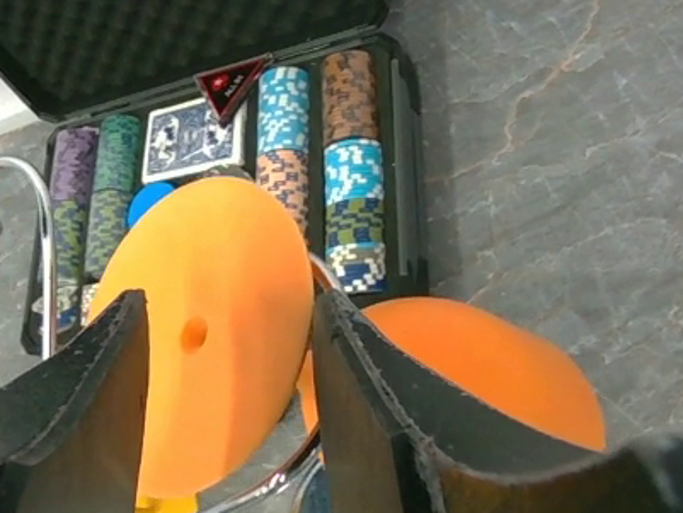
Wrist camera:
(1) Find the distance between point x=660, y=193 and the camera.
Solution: ~473 mm.
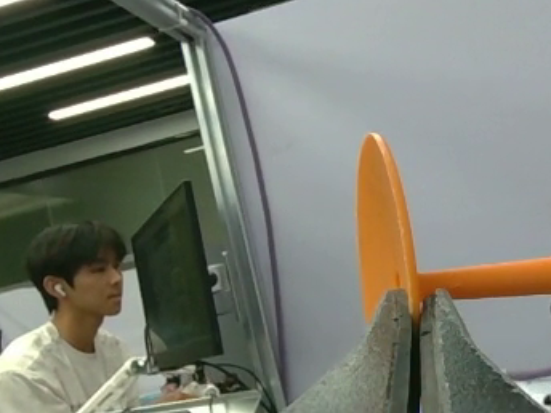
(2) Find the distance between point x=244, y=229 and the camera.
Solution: ~968 mm.
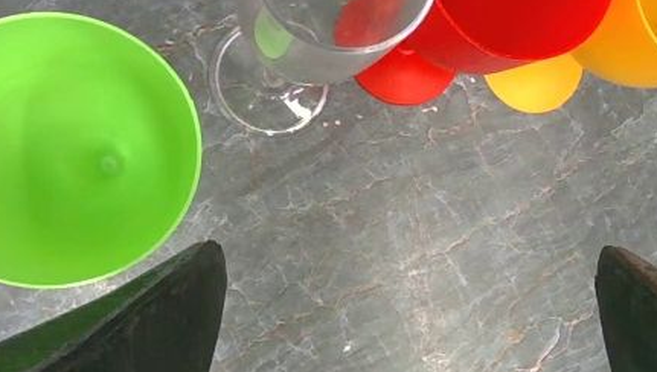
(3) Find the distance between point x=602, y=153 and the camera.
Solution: ~418 mm.
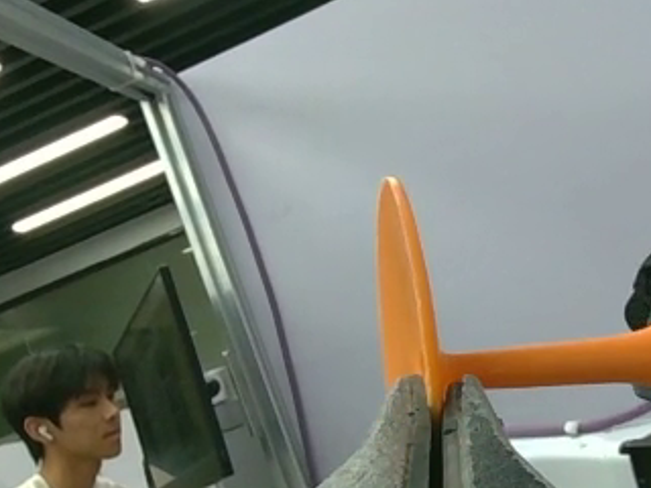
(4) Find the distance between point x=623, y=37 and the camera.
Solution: ~873 mm.
